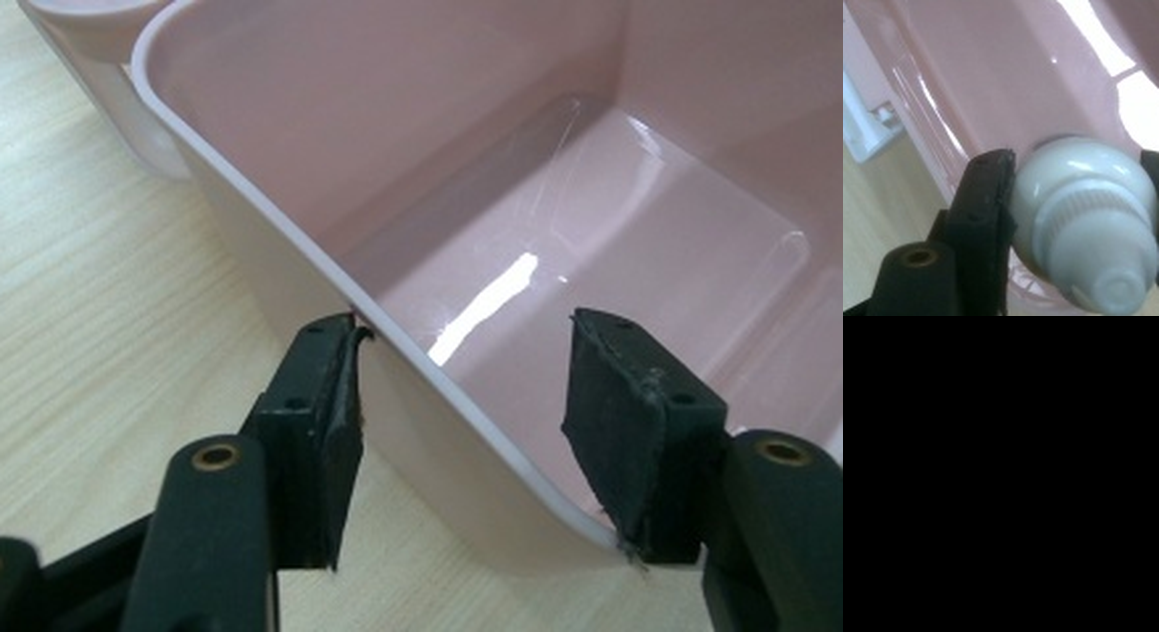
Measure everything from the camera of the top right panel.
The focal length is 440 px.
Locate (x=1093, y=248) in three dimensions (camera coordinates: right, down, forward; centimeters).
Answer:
(1.5, 1.5, 7.0)

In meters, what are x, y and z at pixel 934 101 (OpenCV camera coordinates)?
(-0.041, -0.035, 0.277)

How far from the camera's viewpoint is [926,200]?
0.28 meters

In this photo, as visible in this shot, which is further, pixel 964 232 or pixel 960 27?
pixel 960 27

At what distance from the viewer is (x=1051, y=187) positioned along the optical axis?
8.5 cm

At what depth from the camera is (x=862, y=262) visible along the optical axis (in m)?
0.28

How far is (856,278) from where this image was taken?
276 millimetres

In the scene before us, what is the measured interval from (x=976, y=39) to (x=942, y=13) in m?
0.03

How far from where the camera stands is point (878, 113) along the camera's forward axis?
0.15 m

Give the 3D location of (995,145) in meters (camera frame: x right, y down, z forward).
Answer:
(-0.003, -0.008, 0.272)

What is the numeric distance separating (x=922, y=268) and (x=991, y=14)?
9.22 inches

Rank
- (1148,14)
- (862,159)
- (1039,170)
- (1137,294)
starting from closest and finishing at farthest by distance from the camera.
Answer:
(1137,294) < (1039,170) < (862,159) < (1148,14)

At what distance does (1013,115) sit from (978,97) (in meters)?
0.02

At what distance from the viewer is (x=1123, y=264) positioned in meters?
0.07

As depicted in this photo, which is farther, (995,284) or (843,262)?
(843,262)

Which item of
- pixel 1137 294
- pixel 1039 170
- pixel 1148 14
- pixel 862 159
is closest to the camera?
pixel 1137 294

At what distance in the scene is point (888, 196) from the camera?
277 millimetres

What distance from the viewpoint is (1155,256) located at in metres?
0.07

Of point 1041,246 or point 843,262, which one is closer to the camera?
point 1041,246

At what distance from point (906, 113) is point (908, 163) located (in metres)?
0.14

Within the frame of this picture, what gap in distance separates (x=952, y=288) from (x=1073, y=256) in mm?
21

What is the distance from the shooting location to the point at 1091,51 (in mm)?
270

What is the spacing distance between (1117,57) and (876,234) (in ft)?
0.61
